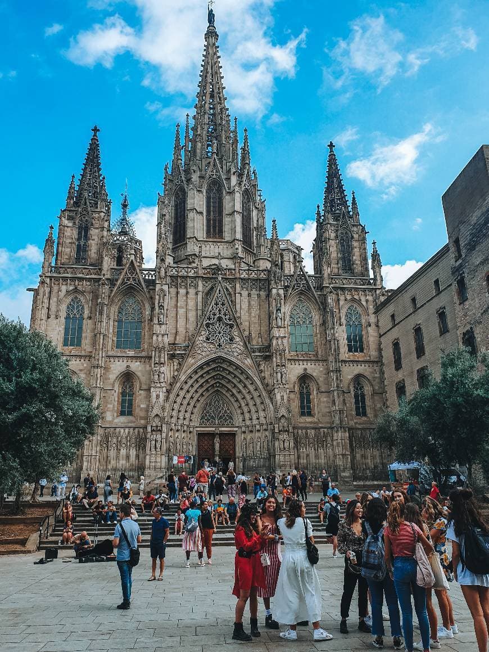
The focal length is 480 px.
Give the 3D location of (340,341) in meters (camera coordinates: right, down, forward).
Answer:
(7.43, 1.18, 37.56)

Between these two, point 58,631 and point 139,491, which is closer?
point 58,631

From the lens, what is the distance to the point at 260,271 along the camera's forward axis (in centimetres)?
3778

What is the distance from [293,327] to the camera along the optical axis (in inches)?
1478

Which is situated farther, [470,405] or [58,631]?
[470,405]

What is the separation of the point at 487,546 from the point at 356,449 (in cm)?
3016

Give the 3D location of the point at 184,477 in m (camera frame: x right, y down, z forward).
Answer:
(-3.07, 7.70, 24.58)

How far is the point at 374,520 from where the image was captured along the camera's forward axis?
6.61 m

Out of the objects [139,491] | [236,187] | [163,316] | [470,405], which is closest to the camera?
[470,405]

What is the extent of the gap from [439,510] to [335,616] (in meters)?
2.41

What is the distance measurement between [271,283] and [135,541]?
28638 mm

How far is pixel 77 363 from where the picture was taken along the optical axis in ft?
114

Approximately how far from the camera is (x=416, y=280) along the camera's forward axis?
1299 inches

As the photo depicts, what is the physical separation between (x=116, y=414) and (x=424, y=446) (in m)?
20.2

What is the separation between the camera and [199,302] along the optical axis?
118 ft

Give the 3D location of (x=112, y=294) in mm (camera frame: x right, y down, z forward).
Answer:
(-9846, -2351, 36188)

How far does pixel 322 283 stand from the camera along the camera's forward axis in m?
38.6

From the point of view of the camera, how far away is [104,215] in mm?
39844

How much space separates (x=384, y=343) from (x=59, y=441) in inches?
1005

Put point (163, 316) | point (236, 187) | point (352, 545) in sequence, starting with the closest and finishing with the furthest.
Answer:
point (352, 545) < point (163, 316) < point (236, 187)

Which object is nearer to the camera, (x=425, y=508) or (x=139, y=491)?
(x=425, y=508)

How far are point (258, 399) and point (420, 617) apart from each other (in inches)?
1123

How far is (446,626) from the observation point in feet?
22.0
